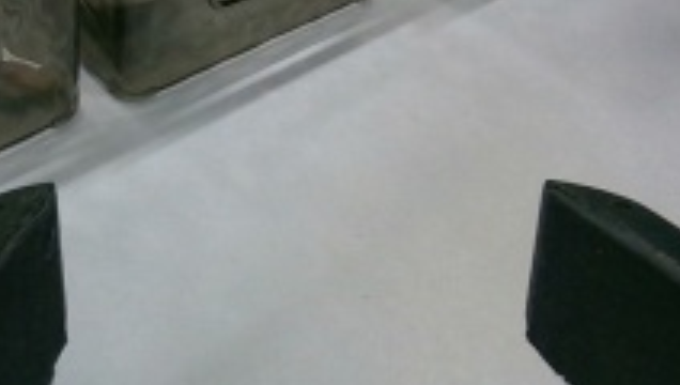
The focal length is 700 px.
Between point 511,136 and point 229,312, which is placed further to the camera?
point 511,136

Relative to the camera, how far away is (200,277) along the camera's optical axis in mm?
208

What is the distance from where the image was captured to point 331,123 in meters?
0.27

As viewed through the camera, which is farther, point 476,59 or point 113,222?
point 476,59

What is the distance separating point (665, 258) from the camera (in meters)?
0.08

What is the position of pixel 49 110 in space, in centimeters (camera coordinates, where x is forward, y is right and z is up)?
(22.2, -9.7, 2.7)

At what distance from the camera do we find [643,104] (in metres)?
0.34

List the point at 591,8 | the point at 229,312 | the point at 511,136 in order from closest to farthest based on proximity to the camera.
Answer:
1. the point at 229,312
2. the point at 511,136
3. the point at 591,8

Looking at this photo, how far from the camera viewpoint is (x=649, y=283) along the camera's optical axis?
0.269 feet

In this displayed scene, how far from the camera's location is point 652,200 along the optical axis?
0.29 m

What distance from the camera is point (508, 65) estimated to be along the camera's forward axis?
328 millimetres

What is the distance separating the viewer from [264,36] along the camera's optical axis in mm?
286

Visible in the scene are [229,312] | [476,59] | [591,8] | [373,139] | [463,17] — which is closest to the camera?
[229,312]

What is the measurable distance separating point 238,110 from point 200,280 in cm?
8.0

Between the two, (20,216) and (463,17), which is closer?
(20,216)

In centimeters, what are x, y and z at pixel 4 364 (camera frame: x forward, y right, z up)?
(7.3, -3.7, -1.9)

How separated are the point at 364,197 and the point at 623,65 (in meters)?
0.18

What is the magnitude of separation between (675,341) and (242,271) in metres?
0.15

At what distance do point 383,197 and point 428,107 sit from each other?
59 mm

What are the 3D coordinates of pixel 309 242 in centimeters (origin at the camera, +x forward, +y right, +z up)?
(22.9, -1.1, -1.6)

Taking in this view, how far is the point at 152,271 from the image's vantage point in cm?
20.4

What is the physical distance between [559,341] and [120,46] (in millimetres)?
186

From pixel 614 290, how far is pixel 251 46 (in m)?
0.22
